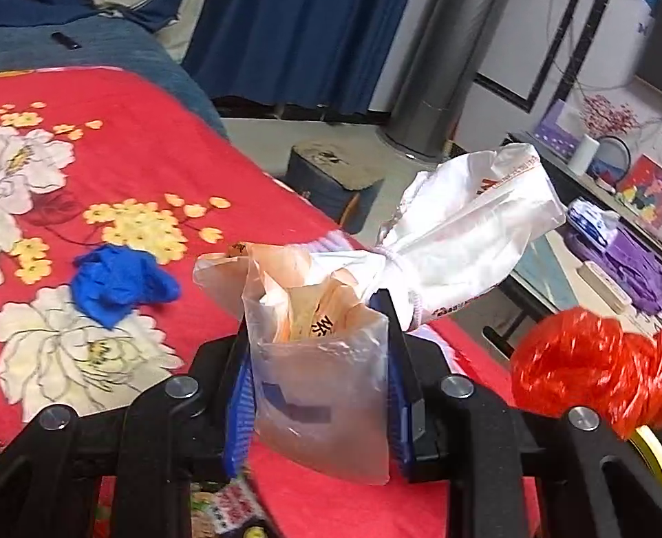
**Question:** Estimate the distance between the camera and the spot at (133, 237).
[1] 0.5m
[2] 0.3m
[3] 0.9m
[4] 1.5m
**Answer:** [2]

**Question:** Determine whether the spot at (442, 147) is positioned at a distance of less than 1m from the camera.
[1] Yes
[2] No
**Answer:** [2]

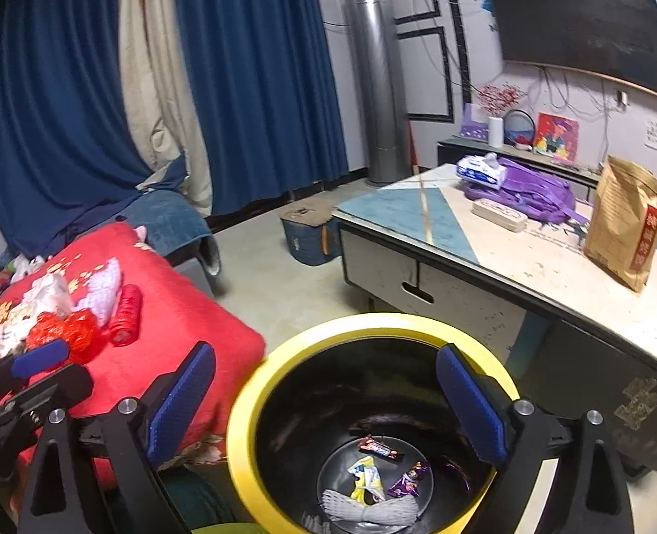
**Question:** Estimate the distance between the camera and the spot at (442, 221).
[1] 0.4m
[2] 0.7m
[3] 0.1m
[4] 0.2m
**Answer:** [2]

**Question:** Determine whether the spot at (295, 308) is positioned at a distance of less than 3m from the camera.
[1] Yes
[2] No
**Answer:** [1]

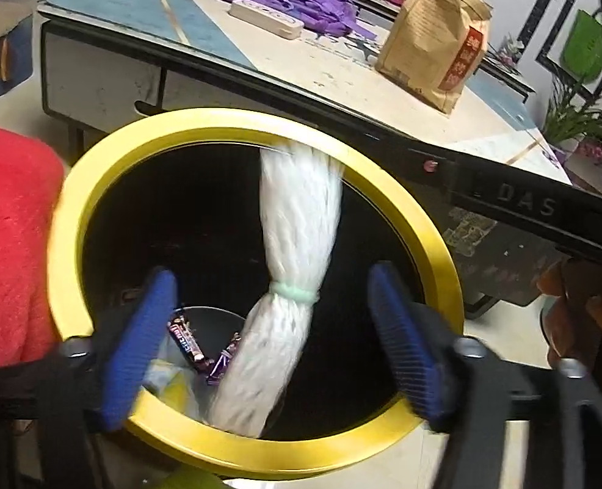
**Question:** Estimate the distance between the camera and the spot at (314, 121).
[1] 0.6m
[2] 0.8m
**Answer:** [1]

**Question:** Determine whether the spot at (240, 459) is positioned at a distance of less than 0.2m from the camera.
[1] No
[2] Yes
**Answer:** [2]

